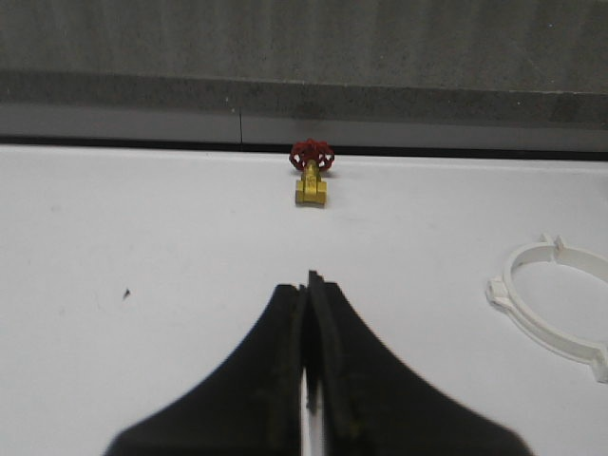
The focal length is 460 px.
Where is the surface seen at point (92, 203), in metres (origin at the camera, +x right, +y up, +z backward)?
(-0.226, 0.003, -0.500)

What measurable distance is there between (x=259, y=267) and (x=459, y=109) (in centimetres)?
31.4

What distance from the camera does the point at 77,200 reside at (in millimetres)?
503

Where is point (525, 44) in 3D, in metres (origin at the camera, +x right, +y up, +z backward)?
(0.262, 0.193, -0.557)

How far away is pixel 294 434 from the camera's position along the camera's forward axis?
64mm

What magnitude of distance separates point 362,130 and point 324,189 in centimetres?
12.1

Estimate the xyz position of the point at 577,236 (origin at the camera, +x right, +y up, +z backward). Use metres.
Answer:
(0.281, -0.030, -0.484)

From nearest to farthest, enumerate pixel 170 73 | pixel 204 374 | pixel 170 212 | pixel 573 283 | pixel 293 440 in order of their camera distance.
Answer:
1. pixel 293 440
2. pixel 204 374
3. pixel 573 283
4. pixel 170 212
5. pixel 170 73

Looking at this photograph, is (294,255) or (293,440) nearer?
(293,440)

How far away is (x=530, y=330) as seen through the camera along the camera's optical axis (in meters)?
0.386

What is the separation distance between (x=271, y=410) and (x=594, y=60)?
2.115ft

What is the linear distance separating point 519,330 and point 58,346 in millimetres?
370

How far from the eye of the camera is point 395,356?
0.279 feet

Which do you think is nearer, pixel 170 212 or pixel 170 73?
pixel 170 212

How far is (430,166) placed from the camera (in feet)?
1.905

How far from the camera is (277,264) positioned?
44.1 cm

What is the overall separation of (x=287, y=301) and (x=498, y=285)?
350mm

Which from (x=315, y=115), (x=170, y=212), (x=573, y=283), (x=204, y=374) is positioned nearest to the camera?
(x=204, y=374)

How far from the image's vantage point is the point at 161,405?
32.8 cm

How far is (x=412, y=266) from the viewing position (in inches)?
17.53

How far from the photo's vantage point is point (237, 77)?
0.535 m

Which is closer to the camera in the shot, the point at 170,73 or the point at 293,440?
the point at 293,440

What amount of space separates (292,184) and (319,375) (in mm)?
453
